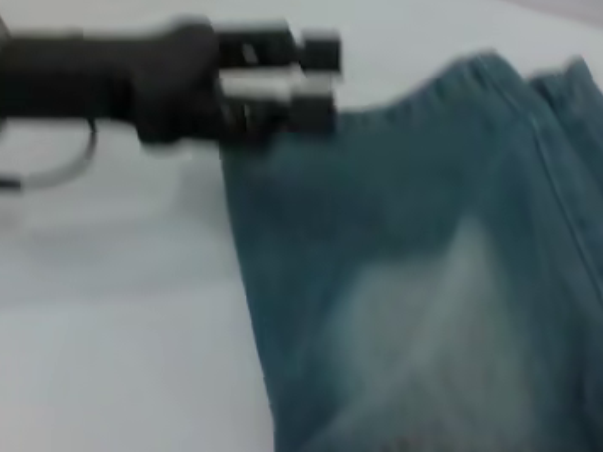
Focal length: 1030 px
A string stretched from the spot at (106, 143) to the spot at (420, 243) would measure 23.7 centimeters.
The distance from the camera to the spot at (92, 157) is 62.2 centimeters.
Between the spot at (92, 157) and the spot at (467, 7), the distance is 24.9 centimeters.
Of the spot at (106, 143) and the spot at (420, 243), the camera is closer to the spot at (420, 243).
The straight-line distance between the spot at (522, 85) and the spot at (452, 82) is 3.8 centimeters.
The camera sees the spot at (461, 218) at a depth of 48.9 centimeters.
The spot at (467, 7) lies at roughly 63.3 centimeters from the camera.
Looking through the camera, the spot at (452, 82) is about 56.1 centimeters away.
